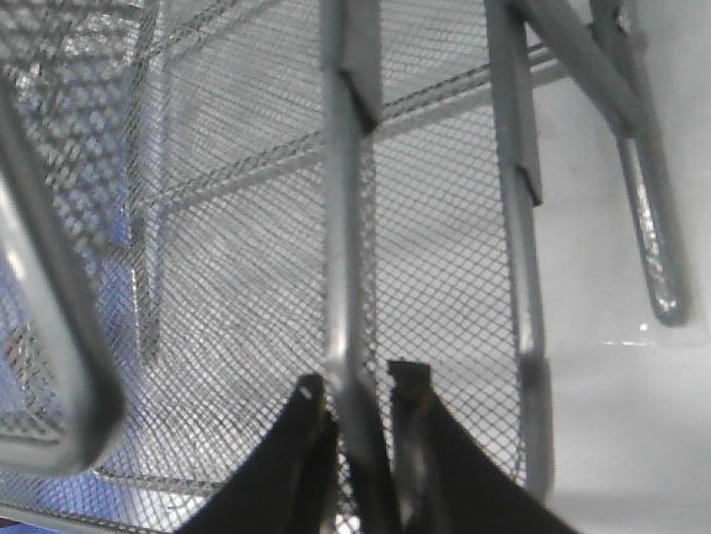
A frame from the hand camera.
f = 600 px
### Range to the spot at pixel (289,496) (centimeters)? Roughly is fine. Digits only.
7

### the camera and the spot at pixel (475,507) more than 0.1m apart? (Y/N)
N

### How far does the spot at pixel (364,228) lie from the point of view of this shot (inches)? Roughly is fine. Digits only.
4

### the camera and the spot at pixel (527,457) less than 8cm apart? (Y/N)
N

